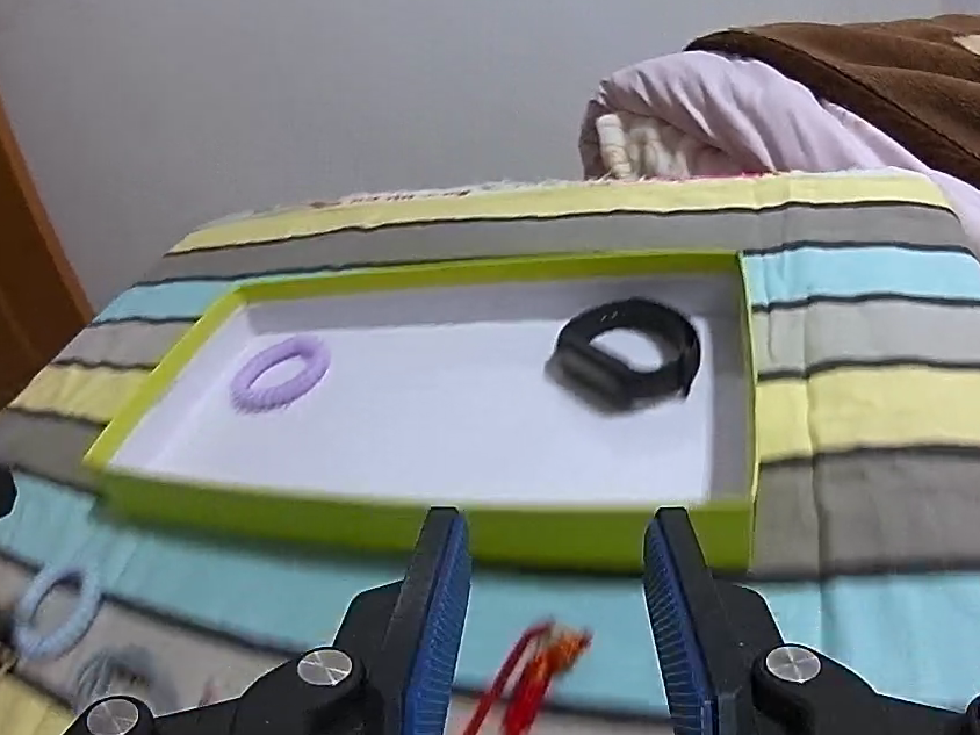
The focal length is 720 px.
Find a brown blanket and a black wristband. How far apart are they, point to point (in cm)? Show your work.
Brown blanket: pixel (965, 98), depth ~ 53.6 cm
Black wristband: pixel (591, 370), depth ~ 29.6 cm
Offset across the image ~ 42.7 cm
Depth offset = 53.6 - 29.6 = 24.0 cm
Distance = sqrt(offset across the image**2 + depth offset**2) = sqrt(42.7**2 + 24.0**2) = 49.0 cm
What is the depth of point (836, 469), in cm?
24.2
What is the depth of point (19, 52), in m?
1.02
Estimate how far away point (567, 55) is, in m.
1.35
